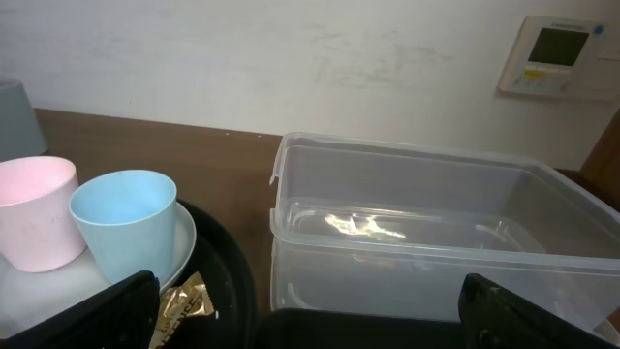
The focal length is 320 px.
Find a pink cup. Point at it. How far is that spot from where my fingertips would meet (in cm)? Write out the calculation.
Where the fingertips would meet: at (306, 288), depth ≈ 9.5 cm
Pink cup: at (42, 241), depth ≈ 25.5 cm
Ahead = object depth - fingertip depth = 25.5 - 9.5 = 16.0 cm
Right of the fingertips ≈ -21.7 cm
Down from the fingertips ≈ 2.1 cm
Distance = √(ahead² + right² + down²) = √(16.0² + (-21.7)² + 2.1²) = 27.0 cm
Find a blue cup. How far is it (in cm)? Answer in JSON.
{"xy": [123, 204], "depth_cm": 28.5}
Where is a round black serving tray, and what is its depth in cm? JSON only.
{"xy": [220, 330], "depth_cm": 25.5}
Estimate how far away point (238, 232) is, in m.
0.367
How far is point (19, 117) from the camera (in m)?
0.433
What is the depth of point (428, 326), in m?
0.242
